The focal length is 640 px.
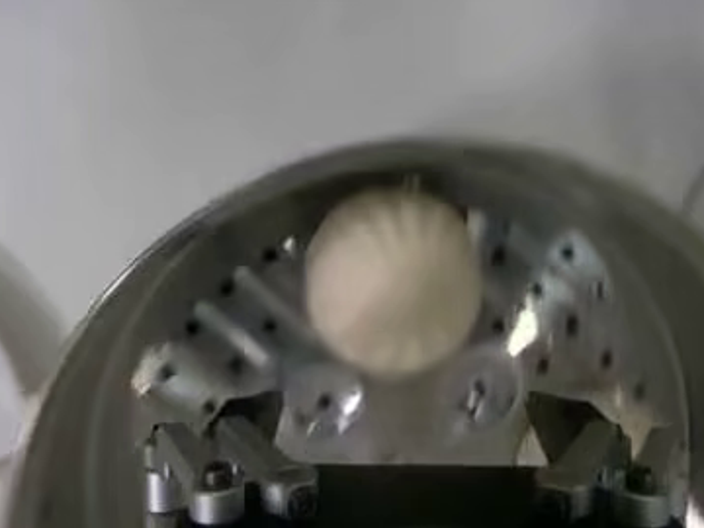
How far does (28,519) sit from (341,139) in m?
0.280

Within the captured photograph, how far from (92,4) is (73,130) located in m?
0.079

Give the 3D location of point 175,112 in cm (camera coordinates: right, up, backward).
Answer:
(-11.4, 9.8, -41.7)

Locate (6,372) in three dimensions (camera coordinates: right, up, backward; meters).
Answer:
(-0.218, -0.068, -0.412)

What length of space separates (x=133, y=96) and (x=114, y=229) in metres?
0.087

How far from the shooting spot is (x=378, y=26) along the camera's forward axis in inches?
16.53

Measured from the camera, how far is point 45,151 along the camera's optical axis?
16.31 inches

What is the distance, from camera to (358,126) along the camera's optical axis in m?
0.427

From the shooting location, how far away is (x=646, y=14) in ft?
1.421

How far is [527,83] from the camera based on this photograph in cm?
43.3

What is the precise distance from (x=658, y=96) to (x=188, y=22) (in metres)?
0.325

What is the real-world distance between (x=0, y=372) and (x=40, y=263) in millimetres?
73

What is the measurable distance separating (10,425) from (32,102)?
0.208m

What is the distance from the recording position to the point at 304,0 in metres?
0.414

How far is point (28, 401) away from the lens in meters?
0.415

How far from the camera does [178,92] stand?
1.364ft

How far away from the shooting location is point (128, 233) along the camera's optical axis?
426mm

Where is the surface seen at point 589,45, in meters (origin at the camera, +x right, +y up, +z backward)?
(0.165, 0.151, -0.433)
